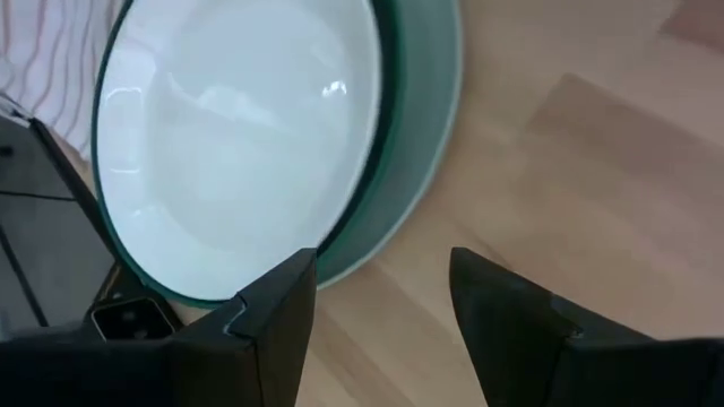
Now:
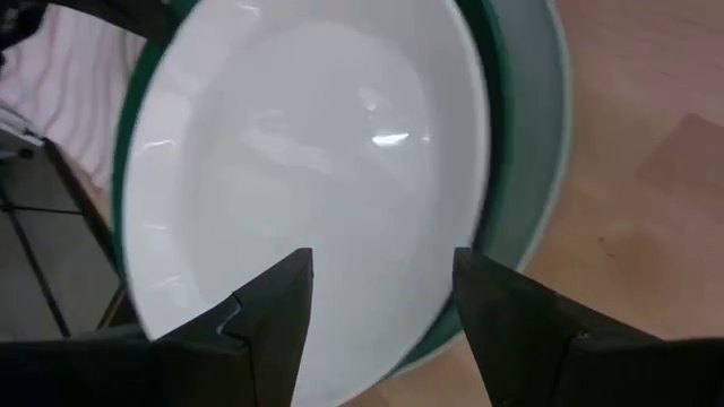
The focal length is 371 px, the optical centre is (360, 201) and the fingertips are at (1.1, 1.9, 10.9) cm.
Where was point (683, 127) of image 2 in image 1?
[563, 85]
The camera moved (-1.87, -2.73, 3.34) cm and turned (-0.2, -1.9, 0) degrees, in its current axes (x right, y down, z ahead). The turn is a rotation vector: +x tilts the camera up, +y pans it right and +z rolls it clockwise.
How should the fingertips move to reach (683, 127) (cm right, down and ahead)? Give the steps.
Match in image 1: (563, 85)
Lens distortion: small
Corrected for the turn = (563, 85) rotated by (0.2, 1.9, 0) degrees = (580, 81)
Shift in x = 580 - 683 = -103 px
Pixels from centre = 580 - 360 = 220 px
Depth = (focal length × move right - pixels from centre × move ahead) / shift = (371 × (-1.87) - 220 × 3.34) / (-103) = (-693.77 - 734.8) / (-103) = -1428.57 / (-103) = 13.9 cm
Right of the camera ≈ 12.3 cm
Down from the camera ≈ -2.8 cm
From the fingertips = (right, down, depth) - fingertips = (12.3, -2.8, 13.9) - (1.1, 1.9, 10.9) = (11.2, -4.7, 3.0) cm
Between the fingers? no
